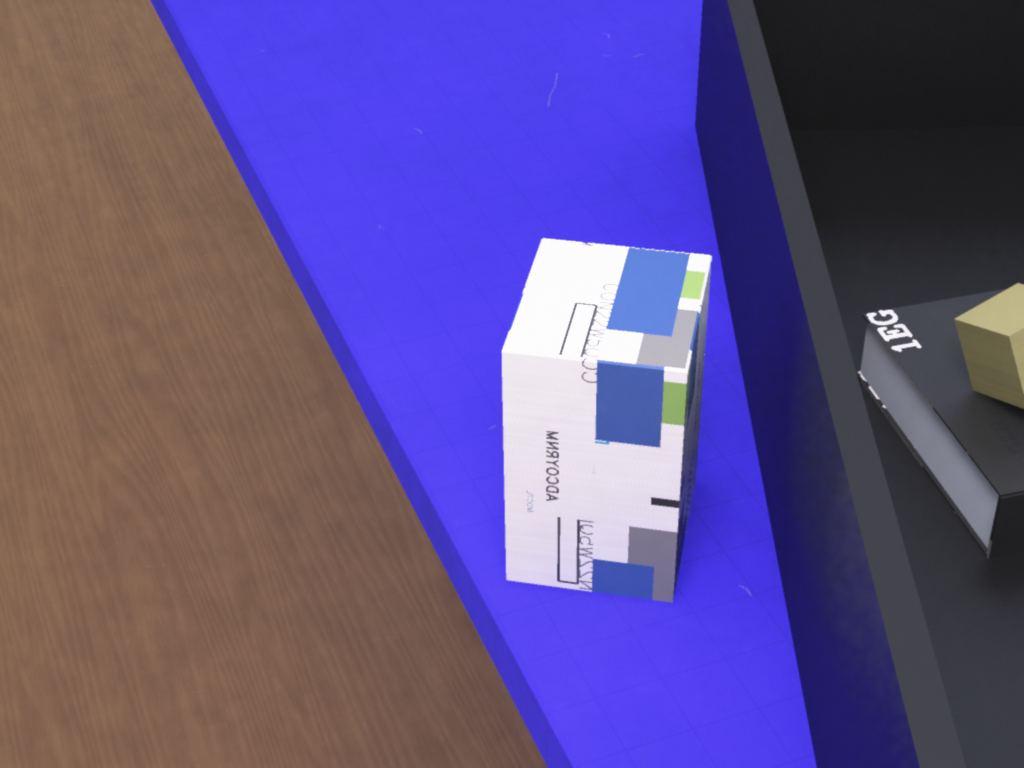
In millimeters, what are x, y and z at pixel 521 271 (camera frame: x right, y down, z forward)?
(5, -55, 836)

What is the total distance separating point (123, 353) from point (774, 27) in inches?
58.22

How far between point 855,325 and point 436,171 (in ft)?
0.823

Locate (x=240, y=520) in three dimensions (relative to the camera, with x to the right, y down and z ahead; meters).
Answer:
(-0.313, 0.157, 1.961)

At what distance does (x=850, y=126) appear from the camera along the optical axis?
3.076 feet

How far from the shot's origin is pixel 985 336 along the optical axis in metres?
0.671

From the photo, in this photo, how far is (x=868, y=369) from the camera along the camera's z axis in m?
0.752

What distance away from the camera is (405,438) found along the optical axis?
28.91 inches

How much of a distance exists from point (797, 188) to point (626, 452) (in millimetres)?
134

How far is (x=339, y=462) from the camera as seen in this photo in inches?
80.36

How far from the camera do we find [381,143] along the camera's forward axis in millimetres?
939

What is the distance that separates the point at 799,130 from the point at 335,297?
288mm

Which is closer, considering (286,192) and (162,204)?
(286,192)

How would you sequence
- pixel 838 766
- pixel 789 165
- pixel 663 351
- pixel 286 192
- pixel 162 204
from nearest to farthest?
1. pixel 838 766
2. pixel 663 351
3. pixel 789 165
4. pixel 286 192
5. pixel 162 204

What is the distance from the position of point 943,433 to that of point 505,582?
189 millimetres

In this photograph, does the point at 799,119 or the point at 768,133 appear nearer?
the point at 768,133

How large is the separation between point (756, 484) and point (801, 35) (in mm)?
305

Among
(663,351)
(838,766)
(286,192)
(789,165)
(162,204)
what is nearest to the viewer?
(838,766)

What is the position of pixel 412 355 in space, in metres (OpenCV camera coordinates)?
(-0.046, -0.013, 0.782)

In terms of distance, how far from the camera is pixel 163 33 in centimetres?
297.3

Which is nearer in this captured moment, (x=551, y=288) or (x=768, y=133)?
(x=551, y=288)

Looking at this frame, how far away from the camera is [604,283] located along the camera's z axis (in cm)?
62.7

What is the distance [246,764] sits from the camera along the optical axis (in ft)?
5.498
